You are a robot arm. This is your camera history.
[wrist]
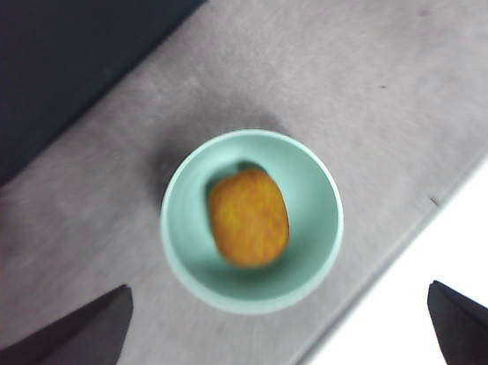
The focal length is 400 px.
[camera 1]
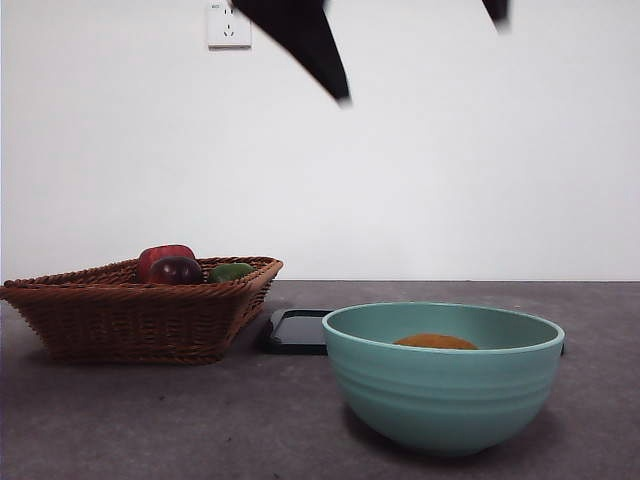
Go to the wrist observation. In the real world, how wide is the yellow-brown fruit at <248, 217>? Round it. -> 5 centimeters
